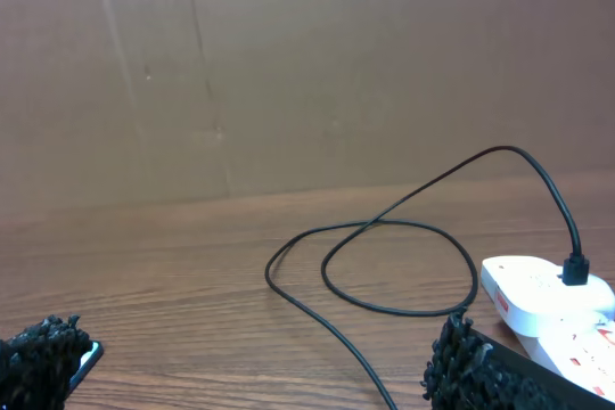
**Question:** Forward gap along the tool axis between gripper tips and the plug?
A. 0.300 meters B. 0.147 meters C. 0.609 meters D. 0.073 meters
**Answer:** B. 0.147 meters

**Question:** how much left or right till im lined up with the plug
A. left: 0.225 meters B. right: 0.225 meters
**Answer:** B. right: 0.225 meters

